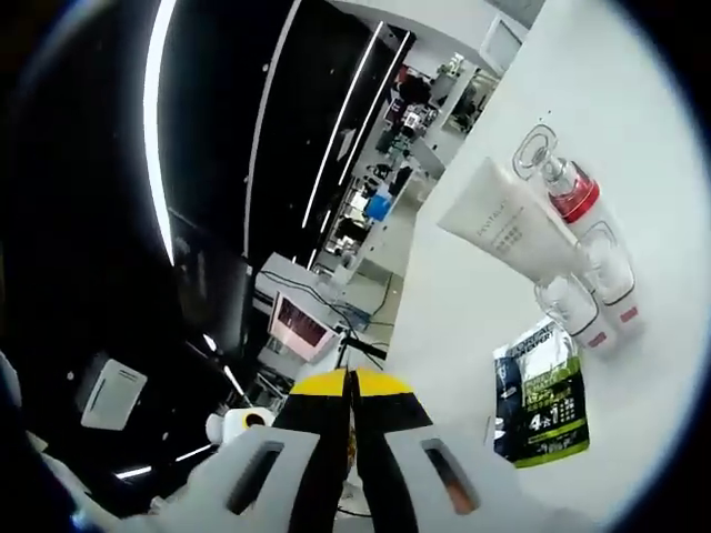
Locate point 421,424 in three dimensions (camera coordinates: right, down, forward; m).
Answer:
(0.022, 0.050, 0.060)

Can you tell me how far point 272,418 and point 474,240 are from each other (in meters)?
0.266

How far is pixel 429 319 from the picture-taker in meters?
0.516

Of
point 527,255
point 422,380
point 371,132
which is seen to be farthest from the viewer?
point 371,132

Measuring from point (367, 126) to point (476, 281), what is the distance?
574.4 cm

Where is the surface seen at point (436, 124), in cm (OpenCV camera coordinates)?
(98.1, -166.9, 225.5)

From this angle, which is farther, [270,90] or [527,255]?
[270,90]

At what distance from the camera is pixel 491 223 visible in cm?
13.3

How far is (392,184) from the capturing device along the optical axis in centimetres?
269.4

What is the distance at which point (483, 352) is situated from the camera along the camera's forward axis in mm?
284

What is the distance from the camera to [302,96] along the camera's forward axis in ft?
9.519

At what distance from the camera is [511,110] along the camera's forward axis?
0.459 metres

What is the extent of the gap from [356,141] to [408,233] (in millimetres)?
3665

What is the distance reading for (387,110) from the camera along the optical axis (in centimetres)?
436.2

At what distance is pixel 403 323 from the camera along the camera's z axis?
2.148 ft

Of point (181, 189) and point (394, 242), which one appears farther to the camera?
point (394, 242)

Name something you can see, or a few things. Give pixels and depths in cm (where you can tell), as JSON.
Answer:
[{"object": "cream tube", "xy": [506, 227], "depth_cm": 12.9}, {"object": "white table", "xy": [667, 144]}]

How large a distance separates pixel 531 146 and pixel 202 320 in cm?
124.3
